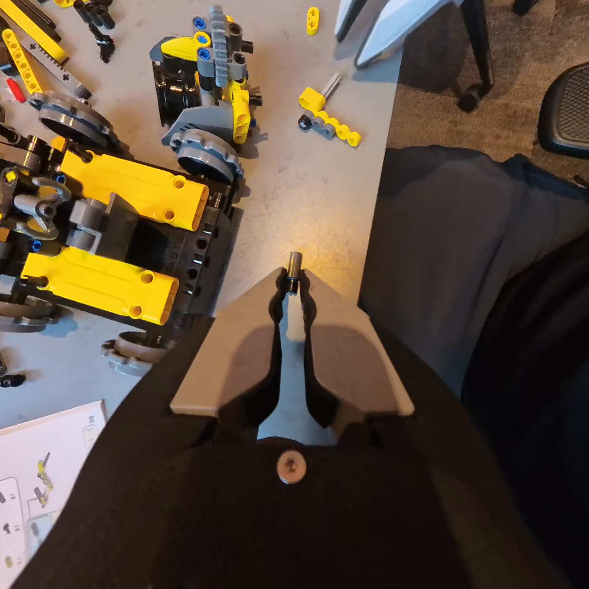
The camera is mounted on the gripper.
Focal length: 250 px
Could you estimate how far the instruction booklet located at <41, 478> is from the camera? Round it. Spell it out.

Fifteen centimetres

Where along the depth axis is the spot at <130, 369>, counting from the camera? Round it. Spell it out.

Twelve centimetres

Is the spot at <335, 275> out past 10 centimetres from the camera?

Yes

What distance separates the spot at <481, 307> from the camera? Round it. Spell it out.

Twenty-four centimetres

